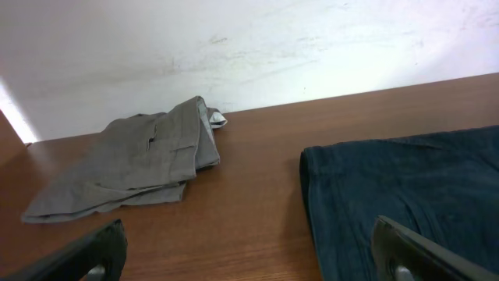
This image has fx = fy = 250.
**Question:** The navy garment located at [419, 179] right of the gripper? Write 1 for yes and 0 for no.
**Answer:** 1

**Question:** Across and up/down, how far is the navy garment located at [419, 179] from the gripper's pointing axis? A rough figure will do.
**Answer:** 21 cm right and 11 cm down

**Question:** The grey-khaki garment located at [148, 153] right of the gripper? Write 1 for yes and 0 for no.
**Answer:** 0

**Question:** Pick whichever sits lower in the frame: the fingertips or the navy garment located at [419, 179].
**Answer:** the fingertips

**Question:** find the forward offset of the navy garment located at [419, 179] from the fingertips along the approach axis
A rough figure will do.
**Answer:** 19 cm

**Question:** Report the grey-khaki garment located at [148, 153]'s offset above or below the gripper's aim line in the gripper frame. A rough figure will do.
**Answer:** 13 cm down

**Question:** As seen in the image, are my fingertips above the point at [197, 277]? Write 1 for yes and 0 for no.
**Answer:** 1

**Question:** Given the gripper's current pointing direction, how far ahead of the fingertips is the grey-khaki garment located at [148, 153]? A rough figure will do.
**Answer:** 30 cm

